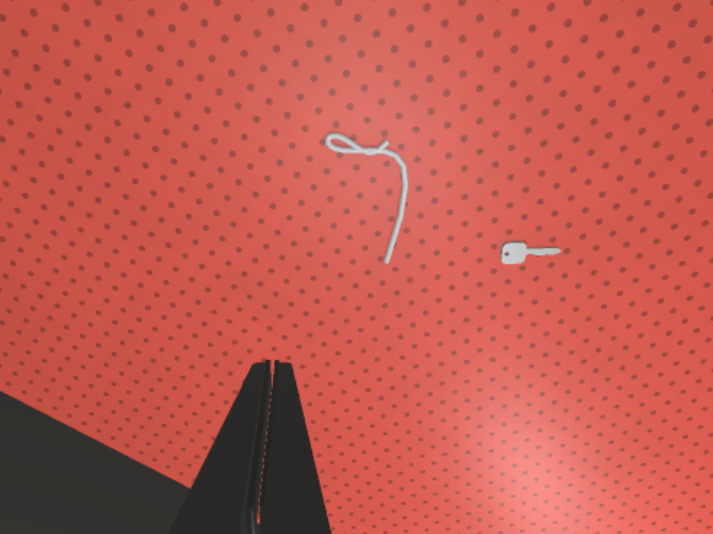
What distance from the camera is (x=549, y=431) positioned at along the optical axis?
1.703ft

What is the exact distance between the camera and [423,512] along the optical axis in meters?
0.572

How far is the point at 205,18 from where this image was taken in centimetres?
31.4

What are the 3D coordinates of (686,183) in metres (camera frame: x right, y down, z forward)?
(0.254, -0.067, 0.397)

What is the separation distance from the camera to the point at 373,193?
0.385 m

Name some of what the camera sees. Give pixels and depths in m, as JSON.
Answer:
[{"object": "key", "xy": [522, 251], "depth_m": 0.414}]

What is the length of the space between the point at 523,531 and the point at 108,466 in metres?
0.514

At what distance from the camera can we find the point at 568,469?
21.51 inches

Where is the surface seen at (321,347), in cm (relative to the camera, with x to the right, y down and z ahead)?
(-3.6, 7.4, 45.5)

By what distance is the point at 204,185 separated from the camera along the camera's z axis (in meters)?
0.372

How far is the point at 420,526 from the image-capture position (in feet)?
1.911

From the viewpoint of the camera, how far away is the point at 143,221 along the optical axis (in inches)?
15.11
